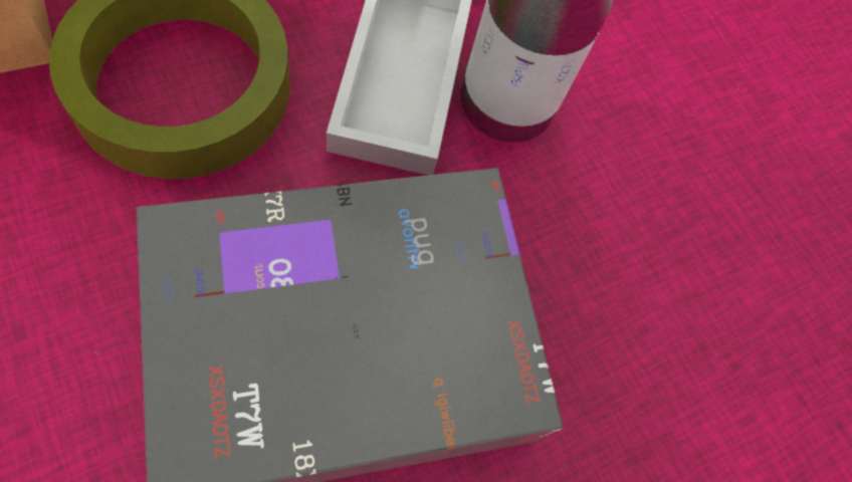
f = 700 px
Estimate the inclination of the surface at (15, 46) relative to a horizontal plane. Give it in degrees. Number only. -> 90
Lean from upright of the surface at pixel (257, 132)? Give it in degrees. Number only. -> 0
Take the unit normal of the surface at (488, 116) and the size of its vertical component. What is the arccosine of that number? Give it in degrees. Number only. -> 89
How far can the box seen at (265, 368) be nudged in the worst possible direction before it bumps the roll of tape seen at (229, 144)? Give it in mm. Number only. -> 32
